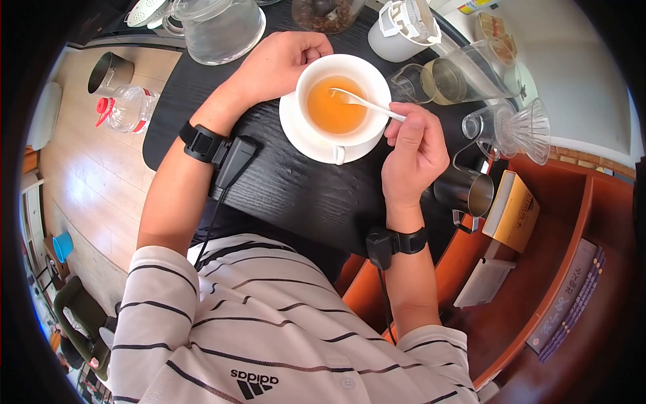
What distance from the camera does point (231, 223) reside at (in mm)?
390

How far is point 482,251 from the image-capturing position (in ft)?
1.752

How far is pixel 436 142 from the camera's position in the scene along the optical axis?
0.182 metres

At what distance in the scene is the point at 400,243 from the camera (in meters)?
0.287

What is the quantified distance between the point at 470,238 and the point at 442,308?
228mm

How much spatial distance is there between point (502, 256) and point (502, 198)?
0.264 m

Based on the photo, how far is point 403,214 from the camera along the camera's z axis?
0.258 m

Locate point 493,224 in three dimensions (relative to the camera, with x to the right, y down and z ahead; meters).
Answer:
(0.390, 0.039, 0.400)

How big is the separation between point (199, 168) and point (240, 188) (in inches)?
2.85

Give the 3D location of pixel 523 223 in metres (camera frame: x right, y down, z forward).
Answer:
(0.566, 0.045, 0.428)

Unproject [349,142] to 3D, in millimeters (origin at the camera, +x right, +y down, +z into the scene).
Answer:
(14, -68, 203)

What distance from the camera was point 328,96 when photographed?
0.220m

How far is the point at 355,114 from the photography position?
237 millimetres

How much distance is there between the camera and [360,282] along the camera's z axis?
0.845m

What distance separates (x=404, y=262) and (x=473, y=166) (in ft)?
0.784

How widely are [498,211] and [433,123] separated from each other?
0.390 m

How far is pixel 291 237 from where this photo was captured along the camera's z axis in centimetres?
42.5
